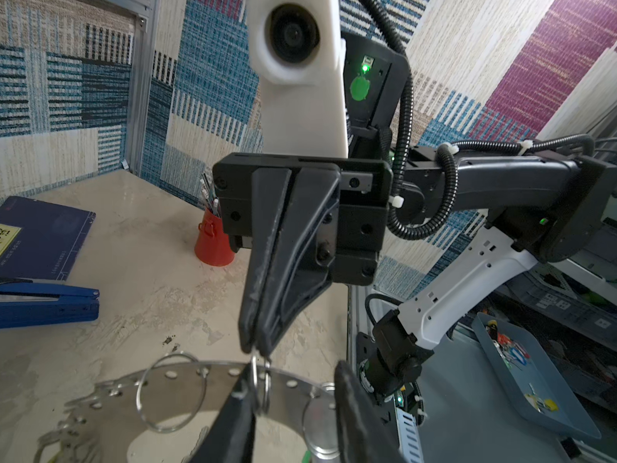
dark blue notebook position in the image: <24, 236>
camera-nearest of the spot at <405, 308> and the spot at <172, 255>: The spot at <405, 308>.
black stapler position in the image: Black stapler not found.
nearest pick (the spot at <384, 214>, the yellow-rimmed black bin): Yellow-rimmed black bin not visible.
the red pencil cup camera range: 21.3 in.
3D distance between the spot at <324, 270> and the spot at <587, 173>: 13.5 in.
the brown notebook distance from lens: Not in frame.
